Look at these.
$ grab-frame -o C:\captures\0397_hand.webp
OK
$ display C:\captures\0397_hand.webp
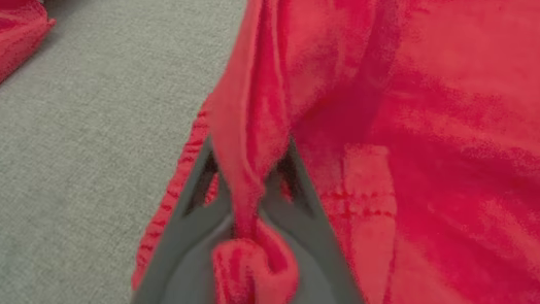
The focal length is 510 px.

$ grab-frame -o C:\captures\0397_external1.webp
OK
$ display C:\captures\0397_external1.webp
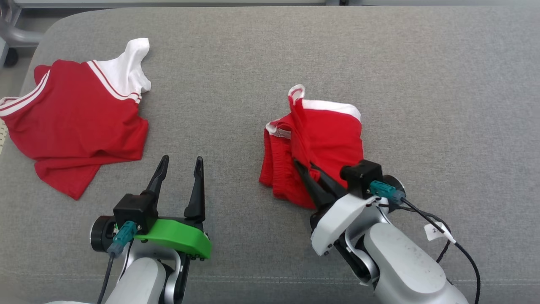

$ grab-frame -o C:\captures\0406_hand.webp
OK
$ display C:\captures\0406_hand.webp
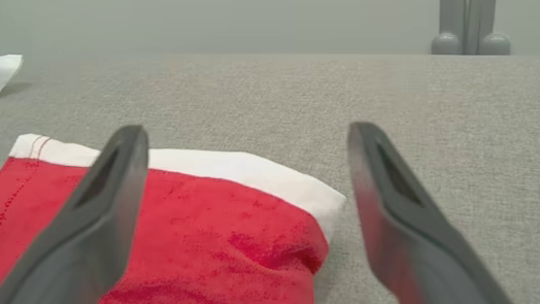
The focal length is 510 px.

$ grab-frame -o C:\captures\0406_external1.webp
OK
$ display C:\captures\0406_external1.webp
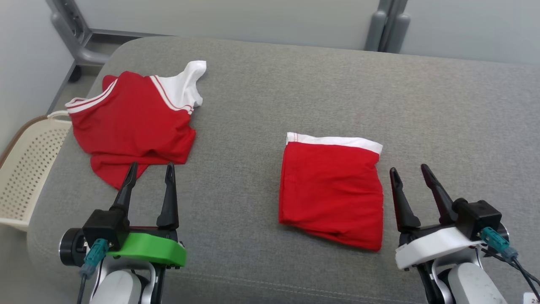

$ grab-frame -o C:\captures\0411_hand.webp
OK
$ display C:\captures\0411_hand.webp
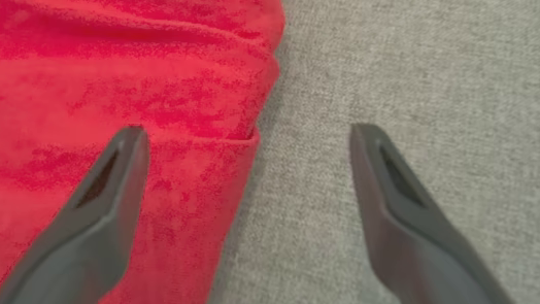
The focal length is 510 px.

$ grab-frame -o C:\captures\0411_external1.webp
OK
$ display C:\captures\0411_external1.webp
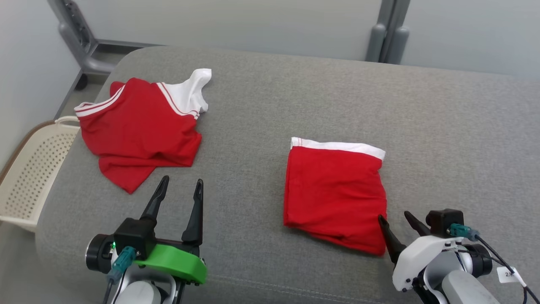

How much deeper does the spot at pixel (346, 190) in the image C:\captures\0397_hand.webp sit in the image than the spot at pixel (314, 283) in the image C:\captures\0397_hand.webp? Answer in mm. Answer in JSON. {"answer_mm": 58}
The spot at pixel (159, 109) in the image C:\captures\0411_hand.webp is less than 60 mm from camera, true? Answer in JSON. {"answer": false}
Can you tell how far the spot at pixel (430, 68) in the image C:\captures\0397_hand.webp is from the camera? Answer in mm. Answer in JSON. {"answer_mm": 135}
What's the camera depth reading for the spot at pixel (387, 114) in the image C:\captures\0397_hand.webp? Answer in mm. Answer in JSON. {"answer_mm": 135}
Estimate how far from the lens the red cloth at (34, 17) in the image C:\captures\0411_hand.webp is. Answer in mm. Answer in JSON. {"answer_mm": 129}
